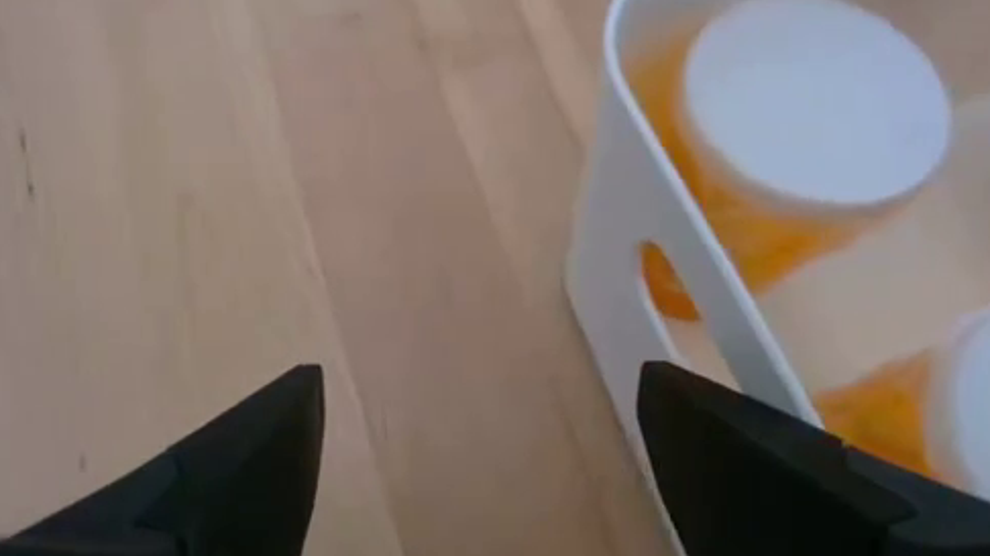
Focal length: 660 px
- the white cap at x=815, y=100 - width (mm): 42
